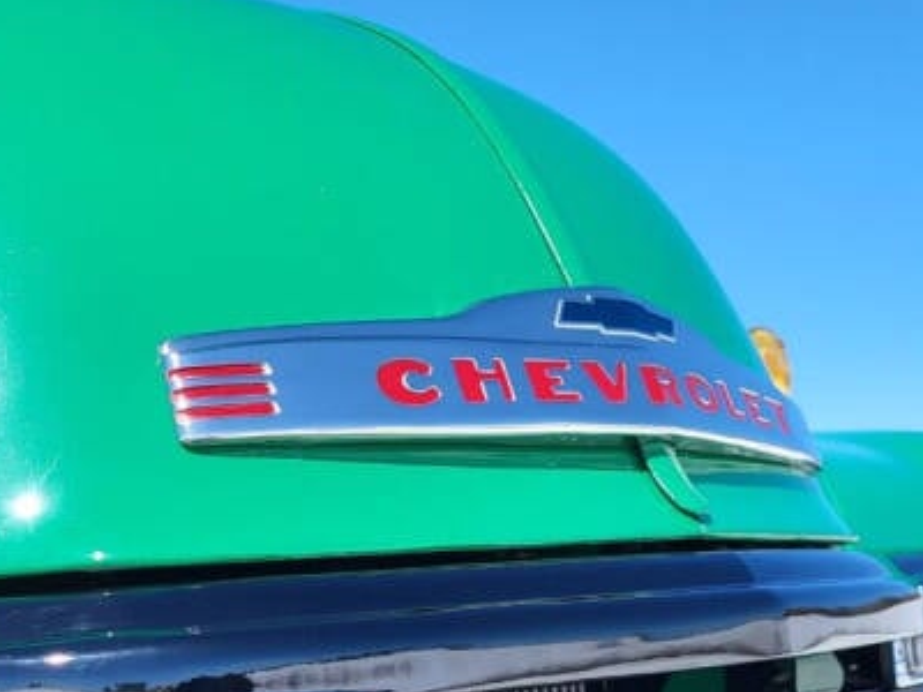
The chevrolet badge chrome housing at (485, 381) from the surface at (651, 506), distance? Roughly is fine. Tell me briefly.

approx 12 centimetres

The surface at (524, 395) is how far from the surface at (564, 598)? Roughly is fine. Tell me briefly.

Roughly 12 centimetres.

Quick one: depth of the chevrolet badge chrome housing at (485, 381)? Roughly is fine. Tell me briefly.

Somewhere near 117 centimetres.

